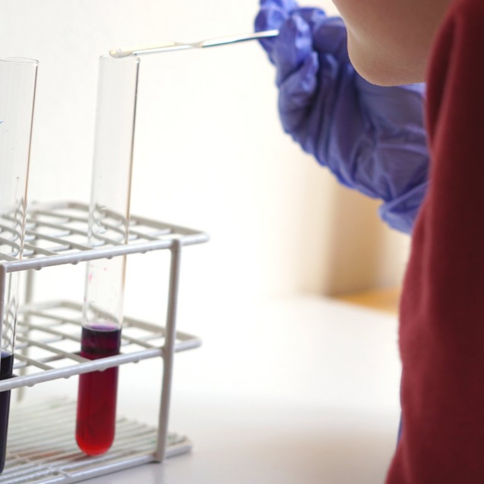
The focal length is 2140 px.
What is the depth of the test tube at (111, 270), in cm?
86.0
